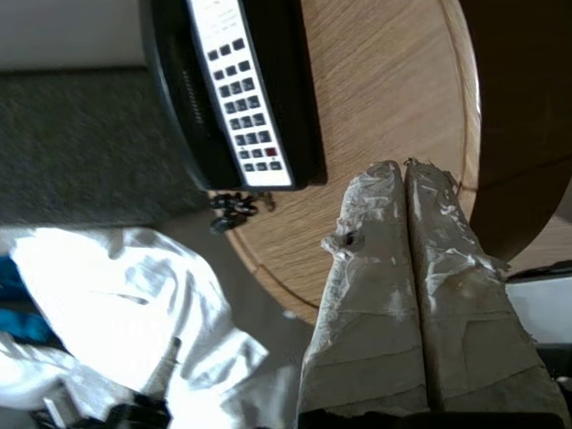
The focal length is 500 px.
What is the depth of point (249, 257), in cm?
58.0
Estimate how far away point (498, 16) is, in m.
0.32
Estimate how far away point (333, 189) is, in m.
0.44
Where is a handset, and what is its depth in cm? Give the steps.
Pixel: (173, 83)
Edges: (158, 93), (205, 79)
Span in the image = √((205 - 158)² + (93 - 79)²) = 49 px
Real span ≈ 4.5 cm
Depth = focal length × real span / span in the image = 500 × 4.5 / 49 = 45.9 cm
